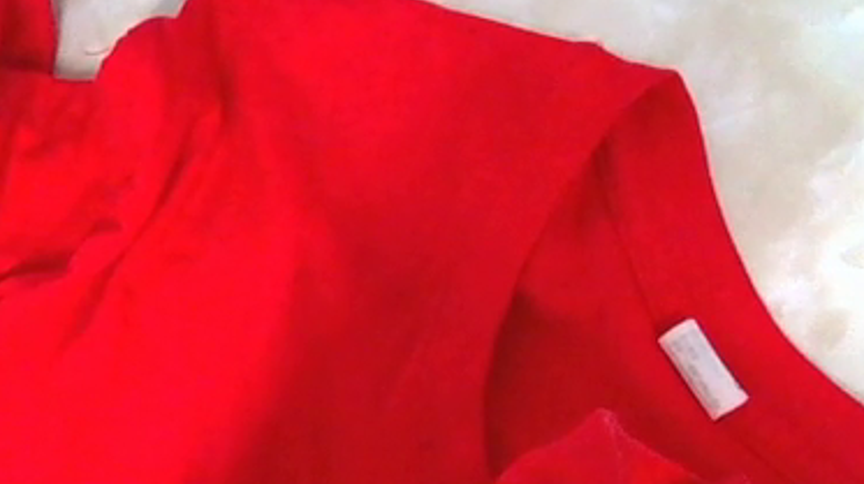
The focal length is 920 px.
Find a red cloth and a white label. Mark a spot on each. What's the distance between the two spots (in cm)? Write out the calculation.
Red cloth: pixel (253, 332), depth ≈ 28.1 cm
White label: pixel (686, 343), depth ≈ 23.7 cm
Difference across the image ≈ 12.0 cm
Depth difference = 28.1 - 23.7 = 4.4 cm
Straight-line distance = sqrt(difference across the image^2 + depth difference^2) = sqrt(12.0^2 + 4.4^2) = 12.8 cm
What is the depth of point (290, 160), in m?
0.29
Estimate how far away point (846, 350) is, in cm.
23.3
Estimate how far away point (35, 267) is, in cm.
31.0
